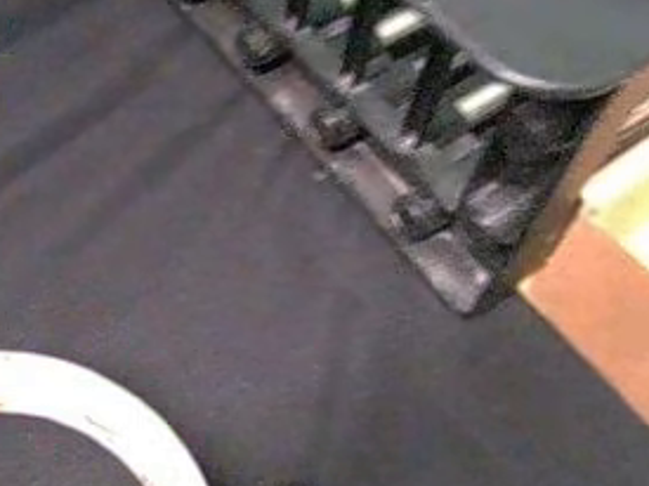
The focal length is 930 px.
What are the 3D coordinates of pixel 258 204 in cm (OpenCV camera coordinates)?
(-1.7, -1.0, 23.0)

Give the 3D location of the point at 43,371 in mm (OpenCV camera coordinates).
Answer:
(-58, 27, 185)

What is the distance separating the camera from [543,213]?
0.185 m

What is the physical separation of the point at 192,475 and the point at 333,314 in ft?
0.175

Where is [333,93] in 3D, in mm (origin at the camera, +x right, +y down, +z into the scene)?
(2, -36, 229)

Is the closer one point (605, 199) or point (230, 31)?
point (605, 199)

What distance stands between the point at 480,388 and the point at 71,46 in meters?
0.141

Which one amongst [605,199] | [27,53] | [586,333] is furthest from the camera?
[27,53]

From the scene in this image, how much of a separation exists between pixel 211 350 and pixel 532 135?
83mm

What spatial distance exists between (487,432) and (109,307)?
0.287ft

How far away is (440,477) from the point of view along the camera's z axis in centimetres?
19.9

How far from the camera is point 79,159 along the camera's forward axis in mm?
231

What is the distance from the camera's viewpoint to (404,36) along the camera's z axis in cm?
26.0

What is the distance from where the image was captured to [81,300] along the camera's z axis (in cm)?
21.0

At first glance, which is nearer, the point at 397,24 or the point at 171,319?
the point at 171,319

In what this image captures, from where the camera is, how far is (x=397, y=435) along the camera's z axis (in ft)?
0.667

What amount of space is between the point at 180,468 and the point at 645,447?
0.100 metres

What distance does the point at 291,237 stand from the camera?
226mm

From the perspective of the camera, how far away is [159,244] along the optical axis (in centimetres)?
22.1

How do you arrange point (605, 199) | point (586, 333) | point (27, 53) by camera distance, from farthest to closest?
1. point (27, 53)
2. point (586, 333)
3. point (605, 199)

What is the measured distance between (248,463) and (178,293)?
0.143 feet

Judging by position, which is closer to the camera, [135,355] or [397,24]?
[135,355]

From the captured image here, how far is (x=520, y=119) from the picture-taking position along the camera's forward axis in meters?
0.171
